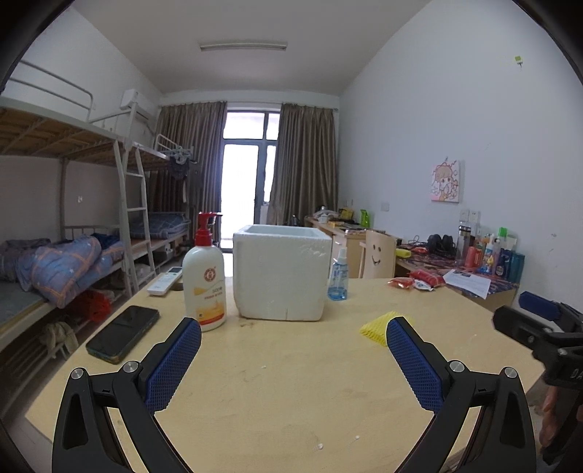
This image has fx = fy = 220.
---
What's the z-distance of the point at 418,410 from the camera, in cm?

18.6

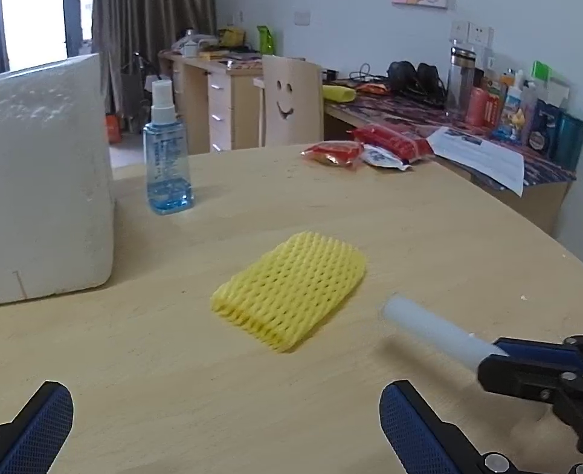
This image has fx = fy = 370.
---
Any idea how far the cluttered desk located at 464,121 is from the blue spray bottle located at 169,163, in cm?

90.2

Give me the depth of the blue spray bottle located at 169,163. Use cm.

32.9

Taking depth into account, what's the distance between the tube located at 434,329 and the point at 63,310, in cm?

23.7

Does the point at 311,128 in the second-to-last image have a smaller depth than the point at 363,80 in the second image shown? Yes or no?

no

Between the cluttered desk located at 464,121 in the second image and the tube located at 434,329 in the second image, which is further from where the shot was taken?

cluttered desk

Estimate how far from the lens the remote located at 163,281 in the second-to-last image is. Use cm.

48.6

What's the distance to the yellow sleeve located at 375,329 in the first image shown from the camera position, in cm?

35.8

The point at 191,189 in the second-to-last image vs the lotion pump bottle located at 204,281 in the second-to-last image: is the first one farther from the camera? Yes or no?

yes

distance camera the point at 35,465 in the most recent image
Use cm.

6.4

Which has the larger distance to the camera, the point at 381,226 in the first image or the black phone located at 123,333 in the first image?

point at 381,226 in the first image

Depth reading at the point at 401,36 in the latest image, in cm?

127.4

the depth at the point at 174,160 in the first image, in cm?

239.7

